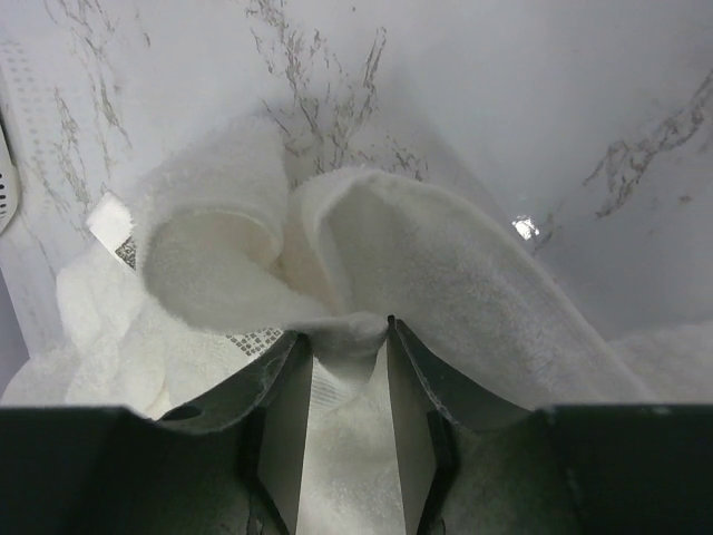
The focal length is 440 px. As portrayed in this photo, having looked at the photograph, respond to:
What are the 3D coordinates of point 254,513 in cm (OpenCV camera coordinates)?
(-1.6, 4.0, 7.0)

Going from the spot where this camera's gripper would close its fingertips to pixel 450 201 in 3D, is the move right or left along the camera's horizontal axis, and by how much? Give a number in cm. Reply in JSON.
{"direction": "right", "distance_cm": 3.1}

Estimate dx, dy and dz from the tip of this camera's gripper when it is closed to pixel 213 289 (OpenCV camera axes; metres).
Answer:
(-0.047, -0.014, 0.001)

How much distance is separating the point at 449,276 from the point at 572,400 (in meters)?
0.050

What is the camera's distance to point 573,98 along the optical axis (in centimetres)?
10.8

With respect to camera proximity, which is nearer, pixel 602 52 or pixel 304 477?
pixel 602 52

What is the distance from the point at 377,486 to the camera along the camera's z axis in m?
0.149

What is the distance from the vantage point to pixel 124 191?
0.965 ft

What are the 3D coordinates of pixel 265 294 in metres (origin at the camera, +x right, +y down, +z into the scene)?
(-0.032, 0.009, 0.155)

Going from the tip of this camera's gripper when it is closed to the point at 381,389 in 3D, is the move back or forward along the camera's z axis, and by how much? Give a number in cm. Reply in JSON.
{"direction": "forward", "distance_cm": 2.2}

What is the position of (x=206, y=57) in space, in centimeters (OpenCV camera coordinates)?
(-6.9, -9.9, 20.2)

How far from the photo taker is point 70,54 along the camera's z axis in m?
0.302

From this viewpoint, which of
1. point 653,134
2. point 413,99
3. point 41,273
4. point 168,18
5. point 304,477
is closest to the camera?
point 653,134

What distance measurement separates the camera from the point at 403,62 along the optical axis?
0.449 feet

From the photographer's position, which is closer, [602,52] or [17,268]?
[602,52]

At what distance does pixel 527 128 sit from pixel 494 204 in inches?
0.89

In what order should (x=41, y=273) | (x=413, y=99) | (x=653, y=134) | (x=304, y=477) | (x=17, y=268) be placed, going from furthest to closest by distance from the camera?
(x=17, y=268), (x=41, y=273), (x=304, y=477), (x=413, y=99), (x=653, y=134)

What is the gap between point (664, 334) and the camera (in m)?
0.106

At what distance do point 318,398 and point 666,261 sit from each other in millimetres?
126

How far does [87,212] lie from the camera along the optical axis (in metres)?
0.349

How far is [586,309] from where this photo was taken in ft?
0.385

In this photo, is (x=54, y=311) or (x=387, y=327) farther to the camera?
(x=54, y=311)

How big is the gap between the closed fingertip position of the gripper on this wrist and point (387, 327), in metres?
0.013

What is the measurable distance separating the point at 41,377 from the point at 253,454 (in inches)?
11.34

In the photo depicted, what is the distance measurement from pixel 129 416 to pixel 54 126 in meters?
0.414

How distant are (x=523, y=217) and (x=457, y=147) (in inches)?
1.14

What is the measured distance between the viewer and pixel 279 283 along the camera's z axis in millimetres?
160
